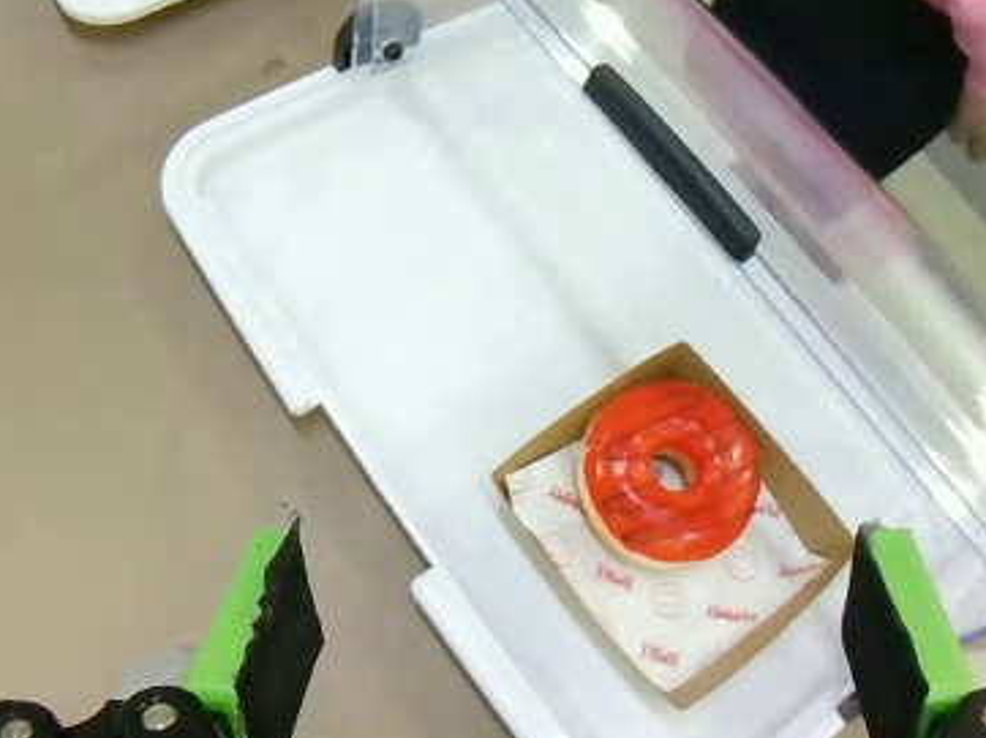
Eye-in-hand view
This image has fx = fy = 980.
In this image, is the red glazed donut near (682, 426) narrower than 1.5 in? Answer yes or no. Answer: No
